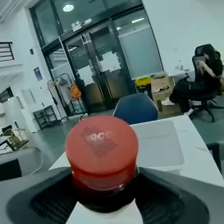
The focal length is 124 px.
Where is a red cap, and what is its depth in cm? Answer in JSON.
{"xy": [102, 144], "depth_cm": 10.7}
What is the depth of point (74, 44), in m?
3.33
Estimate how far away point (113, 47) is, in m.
3.05
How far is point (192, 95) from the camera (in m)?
1.65
